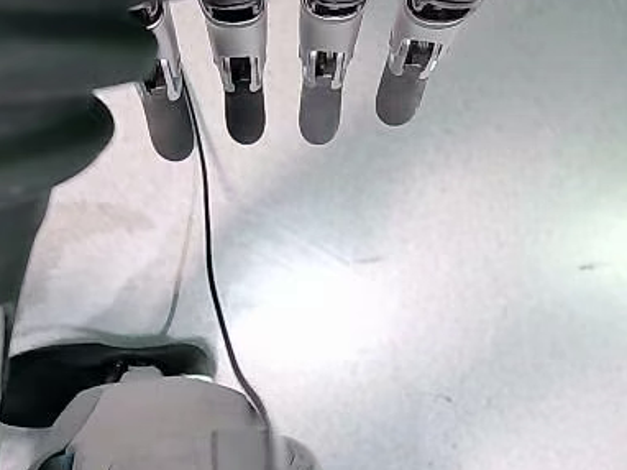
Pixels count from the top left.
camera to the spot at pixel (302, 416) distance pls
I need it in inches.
The spot at pixel (302, 416) sits about 21.7 in away.
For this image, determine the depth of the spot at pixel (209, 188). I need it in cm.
55.4 cm or so.
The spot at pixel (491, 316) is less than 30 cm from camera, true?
Nope
